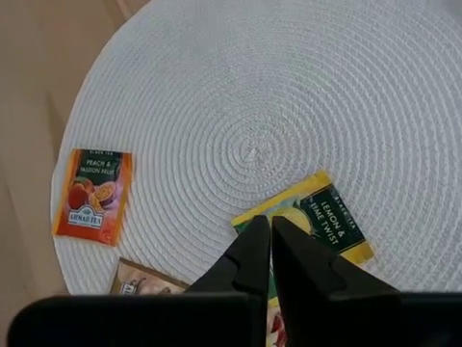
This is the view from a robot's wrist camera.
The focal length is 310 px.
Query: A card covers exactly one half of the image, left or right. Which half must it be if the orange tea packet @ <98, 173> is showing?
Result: Right.
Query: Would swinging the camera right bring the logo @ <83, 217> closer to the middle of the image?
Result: No.
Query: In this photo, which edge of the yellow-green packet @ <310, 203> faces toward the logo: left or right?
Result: Left.
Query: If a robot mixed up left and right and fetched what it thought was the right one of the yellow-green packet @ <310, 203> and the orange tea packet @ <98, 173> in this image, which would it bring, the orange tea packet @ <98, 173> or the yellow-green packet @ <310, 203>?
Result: The orange tea packet.
